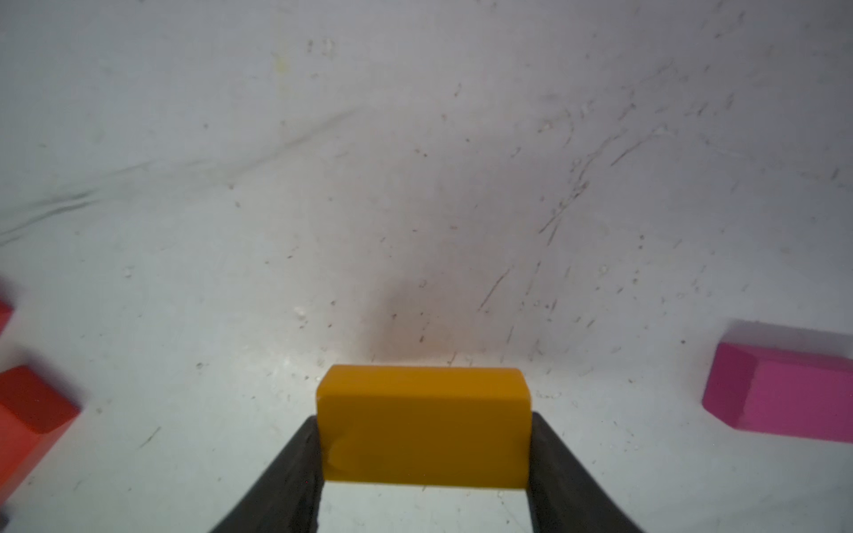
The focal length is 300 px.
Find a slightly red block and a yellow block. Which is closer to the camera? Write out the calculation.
Slightly red block: at (771, 391), depth ≈ 11.4 cm
Yellow block: at (416, 426), depth ≈ 8.4 cm
Compare the depths: 8.4 < 11.4
Closer: yellow block
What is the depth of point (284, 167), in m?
0.112
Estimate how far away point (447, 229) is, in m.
0.117
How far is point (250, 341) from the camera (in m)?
0.122
